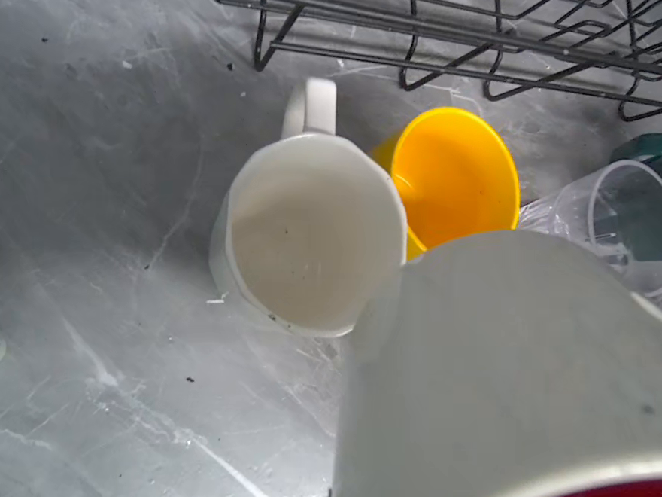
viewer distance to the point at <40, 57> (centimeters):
29.3
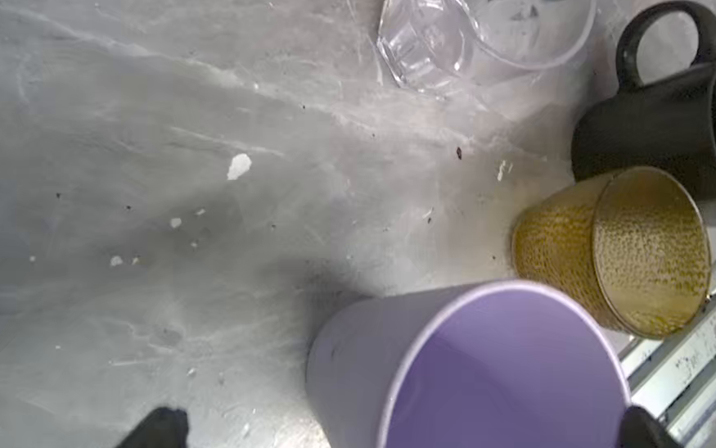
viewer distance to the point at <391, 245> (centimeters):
29.0
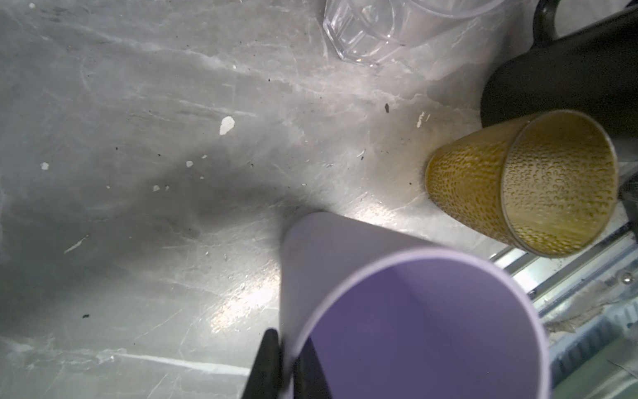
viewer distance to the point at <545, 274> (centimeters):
27.0
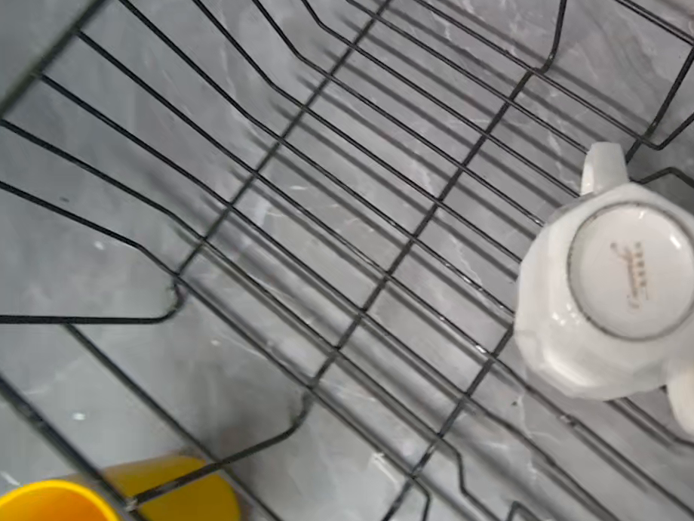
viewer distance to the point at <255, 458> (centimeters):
32.7
